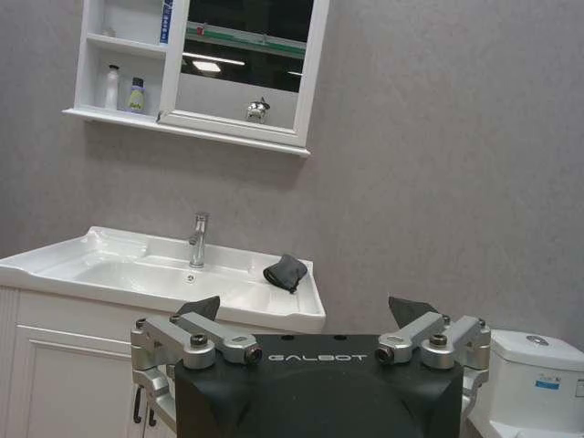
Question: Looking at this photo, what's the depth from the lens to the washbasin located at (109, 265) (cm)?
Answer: 109.7 centimeters

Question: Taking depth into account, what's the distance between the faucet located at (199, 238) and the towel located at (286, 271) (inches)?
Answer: 11.7 inches

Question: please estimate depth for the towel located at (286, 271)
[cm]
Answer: 108.1 centimeters

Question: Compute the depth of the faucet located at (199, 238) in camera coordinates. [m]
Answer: 1.126 meters

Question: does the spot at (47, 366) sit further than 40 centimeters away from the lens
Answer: Yep

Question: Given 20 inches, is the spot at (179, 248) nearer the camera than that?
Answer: Nope

